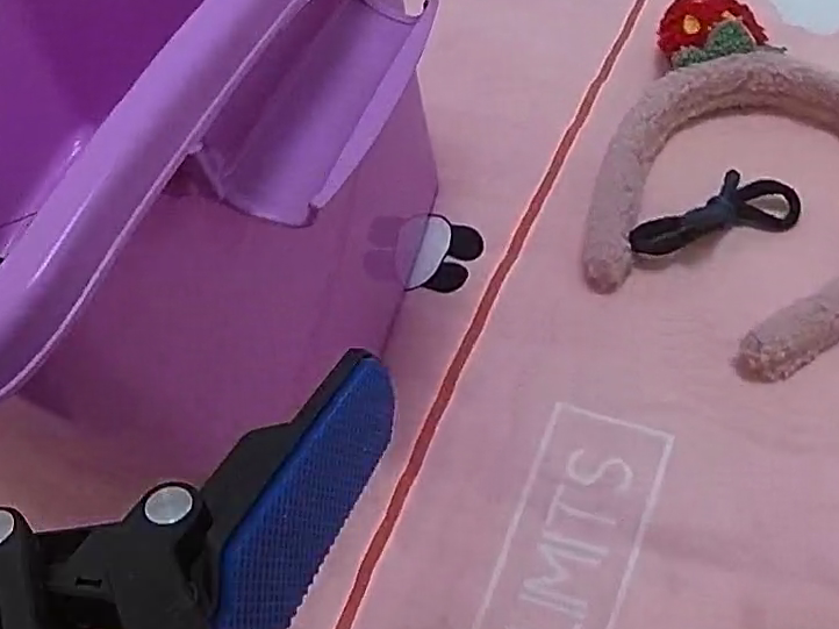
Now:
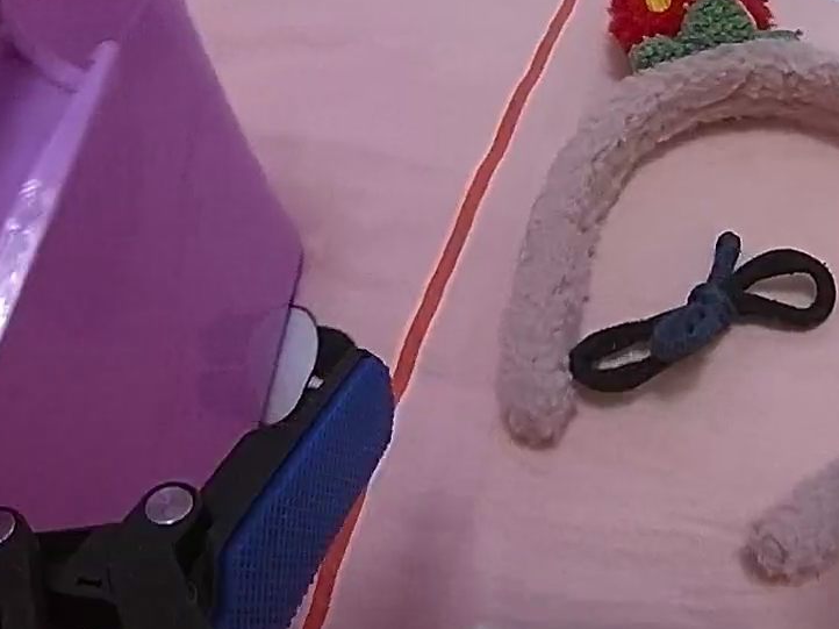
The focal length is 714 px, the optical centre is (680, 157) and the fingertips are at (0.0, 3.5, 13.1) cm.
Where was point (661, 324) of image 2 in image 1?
[688, 217]
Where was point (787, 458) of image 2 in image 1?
[766, 301]
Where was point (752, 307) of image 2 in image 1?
[747, 214]
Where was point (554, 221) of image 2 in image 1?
[622, 152]
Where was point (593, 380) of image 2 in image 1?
[643, 249]
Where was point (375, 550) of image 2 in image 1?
[488, 357]
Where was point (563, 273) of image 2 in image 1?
[627, 183]
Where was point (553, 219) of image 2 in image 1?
[622, 150]
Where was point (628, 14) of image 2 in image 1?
[670, 34]
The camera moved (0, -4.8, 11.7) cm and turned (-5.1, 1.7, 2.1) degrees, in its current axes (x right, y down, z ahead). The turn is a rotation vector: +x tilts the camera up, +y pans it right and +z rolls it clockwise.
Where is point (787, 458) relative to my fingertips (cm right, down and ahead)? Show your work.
Match in image 1: (766, 301)
Lens distortion: too large to triangulate
Depth by eye ≈ 18.0 cm
Right of the camera ≈ 2.9 cm
Down from the camera ≈ 8.1 cm
From the fingertips = (right, down, depth) - fingertips = (2.9, 8.1, 18.0) - (0.0, 3.5, 13.1) = (2.9, 4.6, 4.9) cm
Is that point where the fingertips would close? no
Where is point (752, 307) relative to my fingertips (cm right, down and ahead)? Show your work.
Match in image 1: (747, 214)
Lens distortion: small
With the camera's turn undone = (747, 214) rotated by (5.1, -1.7, -2.1) degrees = (726, 148)
Disparity in y = 148 - 307 = -159 px
Pixels from centre = 148 - 157 = -9 px
Depth = (focal length * move down - pixels from centre * move ahead) / disparity = (714 * (-4.8) - (-9) * 11.7) / (-159) = (-3427.2 - (-105.3)) / (-159) = -3321.9 / (-159) = 20.9 cm
Right of the camera = (x - centre x) * depth / focal length = (752 - 680) * 20.9 / 714 = 2.1 cm
Down from the camera = (y - centre y) * depth / focal length = (307 - 157) * 20.9 / 714 = 4.4 cm
From the fingertips = (right, down, depth) - fingertips = (2.1, 4.4, 20.9) - (0.0, 3.5, 13.1) = (2.1, 0.9, 7.8) cm
Is that point where the fingertips would close? no
